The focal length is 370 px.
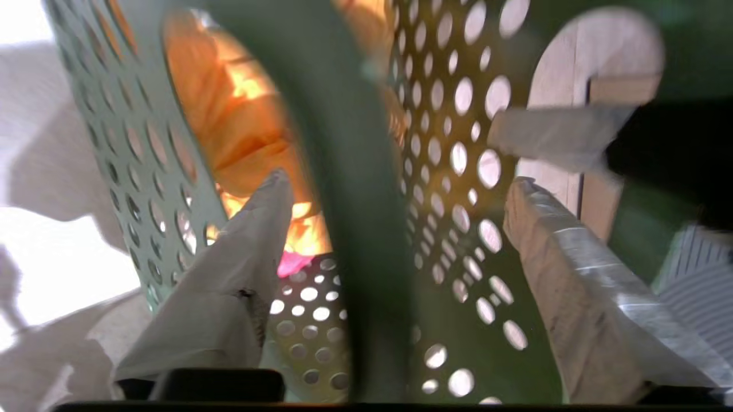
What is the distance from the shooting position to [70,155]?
349mm

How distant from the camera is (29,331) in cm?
36.1

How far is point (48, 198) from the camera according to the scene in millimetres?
347

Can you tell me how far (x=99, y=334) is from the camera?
39.6cm

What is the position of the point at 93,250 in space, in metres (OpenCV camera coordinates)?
(-0.279, 0.041, 0.377)

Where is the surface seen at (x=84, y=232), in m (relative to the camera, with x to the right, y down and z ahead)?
(-0.282, 0.021, 0.369)

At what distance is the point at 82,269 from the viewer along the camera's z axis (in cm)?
37.5

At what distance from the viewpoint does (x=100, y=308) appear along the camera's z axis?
1.284 ft

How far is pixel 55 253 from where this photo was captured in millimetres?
359

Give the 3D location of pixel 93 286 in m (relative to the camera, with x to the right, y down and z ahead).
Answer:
(-0.284, 0.079, 0.384)

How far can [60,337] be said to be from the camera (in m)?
0.376

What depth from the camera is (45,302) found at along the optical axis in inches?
14.27
